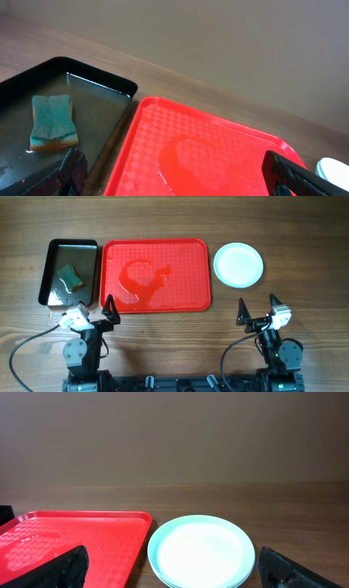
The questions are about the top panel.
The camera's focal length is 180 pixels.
- fingertip-to-sponge near 51,121 distance: 0.242 metres
